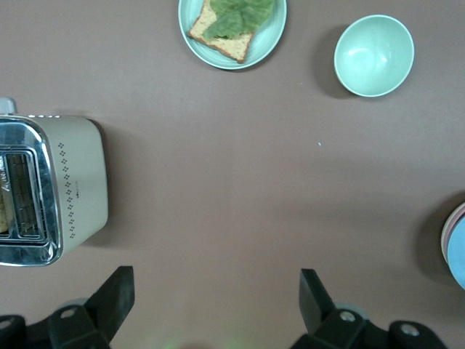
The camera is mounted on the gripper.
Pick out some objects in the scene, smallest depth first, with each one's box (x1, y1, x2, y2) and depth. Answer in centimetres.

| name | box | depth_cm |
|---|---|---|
| white toaster | [0, 98, 108, 266] | 44.0 |
| bread slice | [0, 189, 9, 234] | 46.1 |
| green lettuce leaf | [203, 0, 274, 40] | 49.7 |
| mint green bowl | [334, 15, 414, 97] | 52.0 |
| bread slice | [187, 0, 254, 63] | 52.4 |
| light green plate | [178, 0, 287, 70] | 53.3 |

